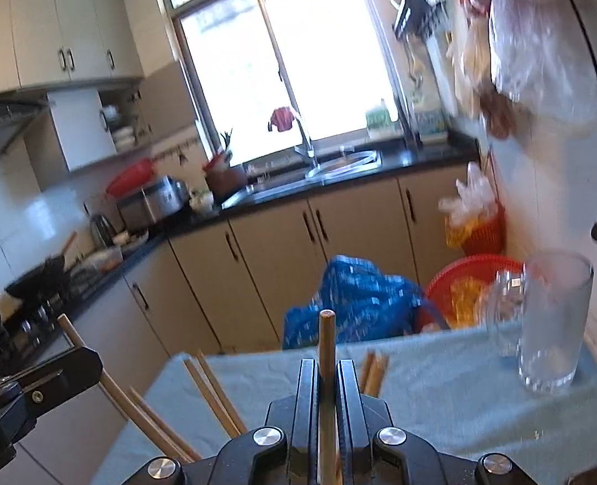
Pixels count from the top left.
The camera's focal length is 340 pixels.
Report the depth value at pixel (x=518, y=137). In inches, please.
28.2in.
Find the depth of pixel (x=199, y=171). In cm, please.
198.4cm.
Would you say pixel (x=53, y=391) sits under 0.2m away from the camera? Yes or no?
Yes.
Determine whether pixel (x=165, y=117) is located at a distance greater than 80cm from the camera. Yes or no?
Yes.
